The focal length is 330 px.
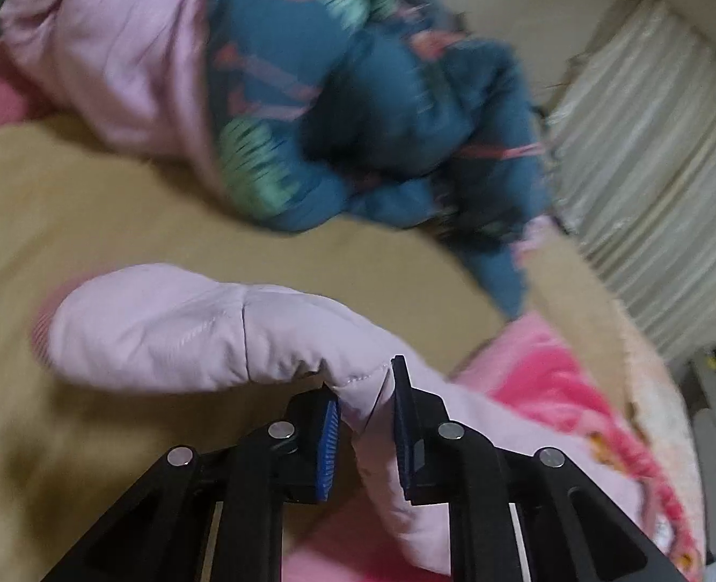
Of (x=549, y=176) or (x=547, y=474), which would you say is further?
(x=549, y=176)

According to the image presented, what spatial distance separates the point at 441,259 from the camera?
500mm

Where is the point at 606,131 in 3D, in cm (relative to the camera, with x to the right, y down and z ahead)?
(172.2, -111.0, 160.9)

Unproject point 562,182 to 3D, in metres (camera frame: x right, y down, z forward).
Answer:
(1.472, -0.783, 1.960)

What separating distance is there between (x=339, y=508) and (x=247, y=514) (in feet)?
0.563

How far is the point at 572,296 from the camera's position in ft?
2.538

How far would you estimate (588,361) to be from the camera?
56.2 centimetres

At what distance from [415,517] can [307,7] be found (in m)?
0.421

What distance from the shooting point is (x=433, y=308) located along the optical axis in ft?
1.330

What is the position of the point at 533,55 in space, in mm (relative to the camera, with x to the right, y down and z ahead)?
(1269, -1714, 1695)

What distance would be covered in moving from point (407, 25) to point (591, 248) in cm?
215.2

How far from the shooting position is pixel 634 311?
1.835 meters

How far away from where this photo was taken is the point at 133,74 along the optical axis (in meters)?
0.234

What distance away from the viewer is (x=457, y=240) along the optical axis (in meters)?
0.523

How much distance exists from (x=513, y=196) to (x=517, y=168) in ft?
0.140

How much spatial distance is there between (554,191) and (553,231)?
116.6cm

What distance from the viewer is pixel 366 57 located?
31.1 centimetres

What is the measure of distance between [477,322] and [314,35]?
40.5 centimetres

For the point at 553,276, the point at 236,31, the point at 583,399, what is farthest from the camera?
the point at 553,276

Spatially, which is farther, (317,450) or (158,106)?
(158,106)

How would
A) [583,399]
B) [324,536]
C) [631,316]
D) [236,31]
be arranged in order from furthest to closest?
[631,316] → [583,399] → [236,31] → [324,536]

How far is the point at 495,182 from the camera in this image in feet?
1.402

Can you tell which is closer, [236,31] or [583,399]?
[236,31]
